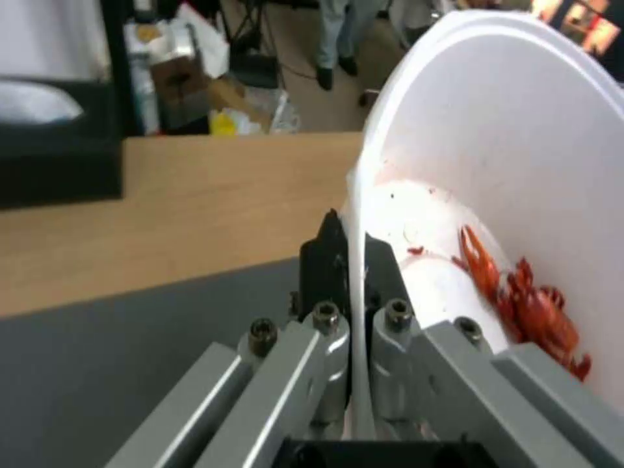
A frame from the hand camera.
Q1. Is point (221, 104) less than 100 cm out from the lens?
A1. nope

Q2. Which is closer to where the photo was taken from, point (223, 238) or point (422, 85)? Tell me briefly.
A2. Should be point (422, 85).

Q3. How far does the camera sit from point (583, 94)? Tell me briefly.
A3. Roughly 19.3 cm from the viewpoint.

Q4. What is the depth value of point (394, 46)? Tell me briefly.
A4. That's 296.4 cm.

